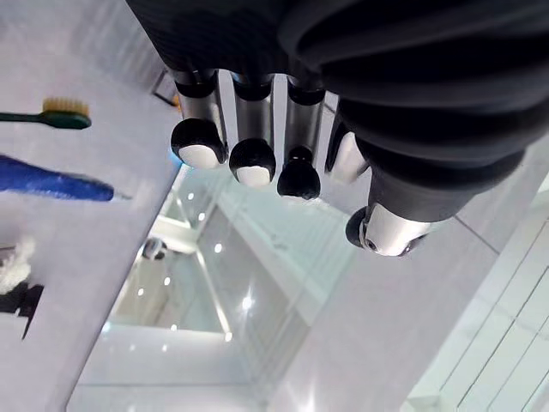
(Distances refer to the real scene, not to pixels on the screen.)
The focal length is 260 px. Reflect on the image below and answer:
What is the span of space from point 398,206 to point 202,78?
83mm

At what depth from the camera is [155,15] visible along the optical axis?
64 millimetres

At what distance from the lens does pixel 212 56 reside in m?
0.078

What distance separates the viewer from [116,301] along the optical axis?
750mm

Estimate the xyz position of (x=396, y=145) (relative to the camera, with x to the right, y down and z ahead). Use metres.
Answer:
(0.028, -0.017, 0.063)

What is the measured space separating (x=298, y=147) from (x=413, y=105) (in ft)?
0.273

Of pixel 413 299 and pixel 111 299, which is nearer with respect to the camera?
pixel 111 299

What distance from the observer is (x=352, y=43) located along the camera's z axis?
0.164ft

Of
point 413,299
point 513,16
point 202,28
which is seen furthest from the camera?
point 413,299

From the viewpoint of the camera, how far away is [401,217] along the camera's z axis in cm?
9.3

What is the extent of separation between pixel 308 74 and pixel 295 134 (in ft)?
0.132

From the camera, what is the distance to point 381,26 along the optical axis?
45mm

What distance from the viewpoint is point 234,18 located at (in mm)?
61

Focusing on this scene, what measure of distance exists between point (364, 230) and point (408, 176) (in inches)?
2.33

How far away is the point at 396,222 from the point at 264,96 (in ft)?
0.254

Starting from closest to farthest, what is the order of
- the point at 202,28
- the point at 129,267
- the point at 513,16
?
the point at 513,16 < the point at 202,28 < the point at 129,267

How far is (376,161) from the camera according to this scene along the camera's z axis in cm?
7.5

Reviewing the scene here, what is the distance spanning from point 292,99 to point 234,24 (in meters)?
0.055

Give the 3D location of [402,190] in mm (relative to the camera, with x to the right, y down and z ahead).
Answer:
(36, -7, 77)

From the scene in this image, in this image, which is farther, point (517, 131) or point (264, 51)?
point (264, 51)

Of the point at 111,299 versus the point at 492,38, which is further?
the point at 111,299

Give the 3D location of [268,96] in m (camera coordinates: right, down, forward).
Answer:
(-0.006, -0.053, 0.117)

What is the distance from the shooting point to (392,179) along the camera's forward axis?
0.075 meters
